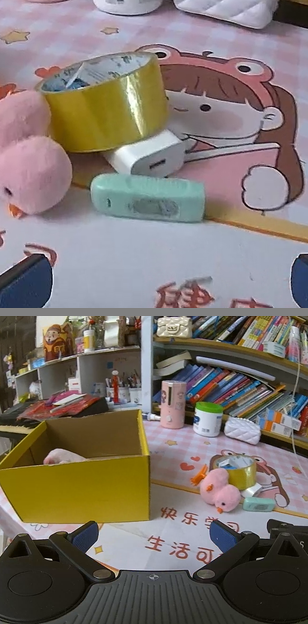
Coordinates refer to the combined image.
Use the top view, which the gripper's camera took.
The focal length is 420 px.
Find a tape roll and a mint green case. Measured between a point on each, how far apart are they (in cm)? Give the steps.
Tape roll: pixel (108, 115), depth ≈ 26.5 cm
Mint green case: pixel (147, 198), depth ≈ 24.8 cm
Difference in the image plane ≈ 5.8 cm
Depth difference = 26.5 - 24.8 = 1.7 cm
Straight-line distance = √(difference in the image plane² + depth difference²) = √(5.8² + 1.7²) = 6.0 cm
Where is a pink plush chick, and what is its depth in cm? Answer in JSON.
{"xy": [18, 152], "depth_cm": 23.6}
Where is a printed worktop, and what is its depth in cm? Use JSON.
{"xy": [129, 281], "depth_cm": 22.5}
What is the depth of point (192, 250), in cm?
24.4
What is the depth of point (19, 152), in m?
0.236
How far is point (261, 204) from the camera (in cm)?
27.5
